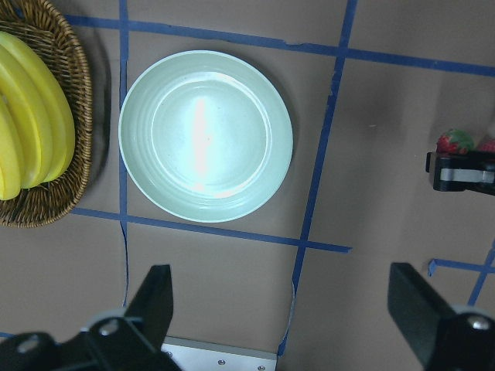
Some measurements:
Q1. How far does the plate lie from the point of view of this shot? Report lengths in inches. Round it. Return JSON.
A1. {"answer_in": 16}

Q2. Check whether the plate measures more than 3 inches from side to side. Return JSON.
A2. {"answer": true}

